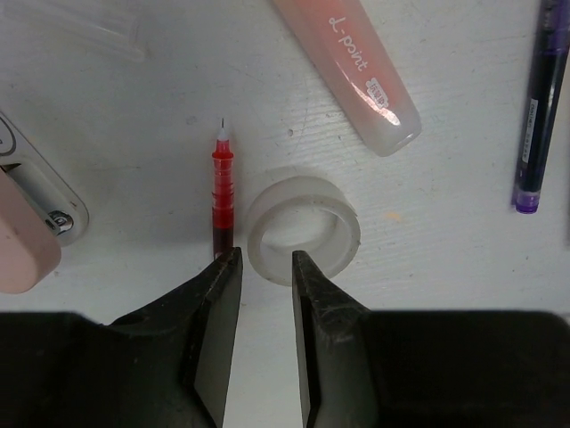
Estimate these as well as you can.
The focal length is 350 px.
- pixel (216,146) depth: 14.5 centimeters
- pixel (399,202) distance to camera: 17.3 centimeters
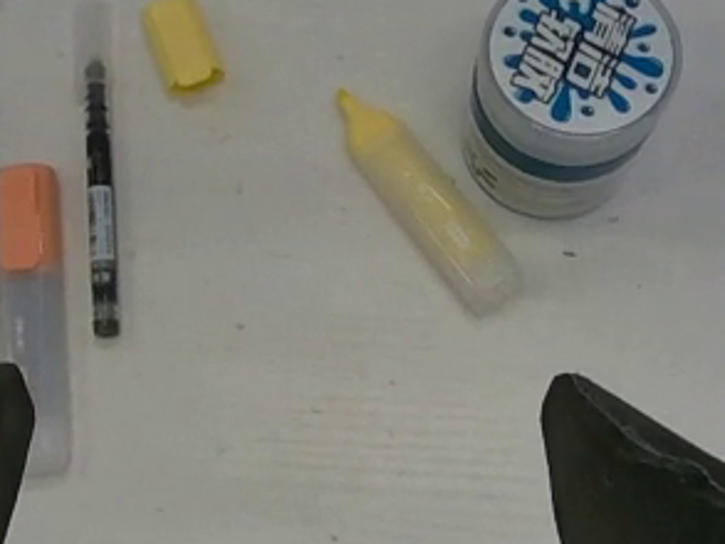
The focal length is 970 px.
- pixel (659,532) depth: 10.3 centimeters
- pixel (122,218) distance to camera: 37.3 centimeters
